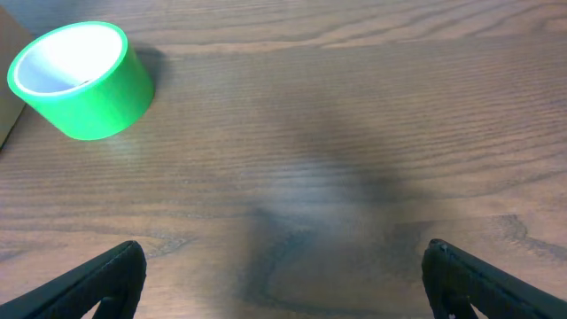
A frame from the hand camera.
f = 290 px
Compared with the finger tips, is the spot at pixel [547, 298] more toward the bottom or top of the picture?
bottom
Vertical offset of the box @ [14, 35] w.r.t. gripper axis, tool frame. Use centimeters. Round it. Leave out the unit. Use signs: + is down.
-6
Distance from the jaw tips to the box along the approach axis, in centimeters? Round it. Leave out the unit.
21
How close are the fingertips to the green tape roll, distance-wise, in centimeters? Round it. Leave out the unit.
28
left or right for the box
left
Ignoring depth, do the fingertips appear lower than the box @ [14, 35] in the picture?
yes
